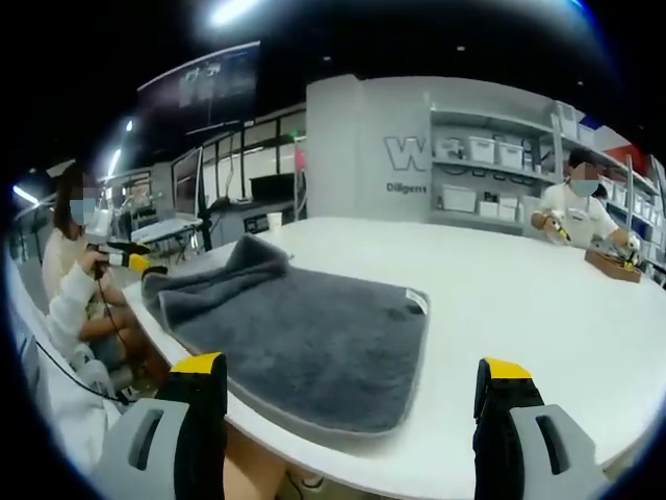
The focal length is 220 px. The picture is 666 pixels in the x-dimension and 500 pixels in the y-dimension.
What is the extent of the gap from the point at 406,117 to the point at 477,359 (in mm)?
3079

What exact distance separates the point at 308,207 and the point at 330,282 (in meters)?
3.14

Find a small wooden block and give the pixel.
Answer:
(608, 264)

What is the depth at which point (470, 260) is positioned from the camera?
588 millimetres

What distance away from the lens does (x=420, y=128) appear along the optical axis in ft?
7.92

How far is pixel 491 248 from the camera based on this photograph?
711 millimetres

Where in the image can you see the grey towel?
(296, 339)

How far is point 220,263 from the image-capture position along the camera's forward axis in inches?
24.26

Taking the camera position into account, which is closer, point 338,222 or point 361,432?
point 361,432

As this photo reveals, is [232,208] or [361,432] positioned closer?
[361,432]

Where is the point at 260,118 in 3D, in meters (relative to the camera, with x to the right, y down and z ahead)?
(-1.696, -2.886, 3.643)

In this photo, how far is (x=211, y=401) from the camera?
6.4 centimetres

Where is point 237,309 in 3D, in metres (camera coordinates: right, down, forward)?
(-0.190, 0.093, 0.358)

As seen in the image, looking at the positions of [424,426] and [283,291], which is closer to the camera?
[424,426]

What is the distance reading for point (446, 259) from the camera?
60.5 cm

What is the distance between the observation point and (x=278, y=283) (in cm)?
46.2

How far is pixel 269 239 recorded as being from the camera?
882 millimetres

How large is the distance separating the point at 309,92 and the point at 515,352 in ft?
12.77

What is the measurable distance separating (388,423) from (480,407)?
12.9cm
